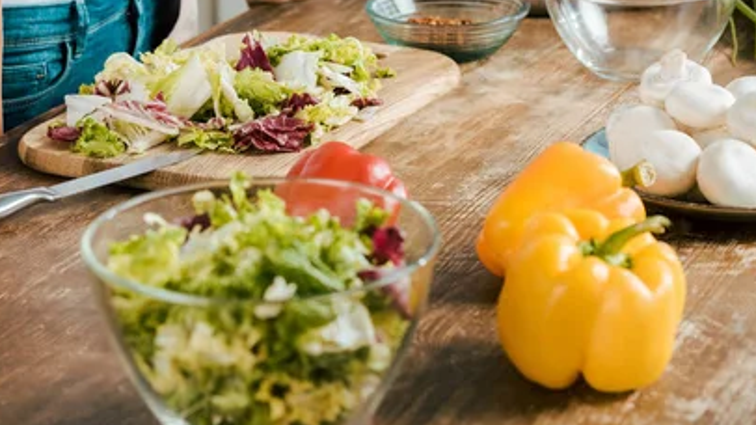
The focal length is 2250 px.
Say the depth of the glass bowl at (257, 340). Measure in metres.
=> 1.20 m.
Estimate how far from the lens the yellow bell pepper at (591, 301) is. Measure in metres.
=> 1.31 m.
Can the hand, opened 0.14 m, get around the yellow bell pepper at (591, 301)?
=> Yes.
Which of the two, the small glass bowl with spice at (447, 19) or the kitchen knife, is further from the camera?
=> The small glass bowl with spice.
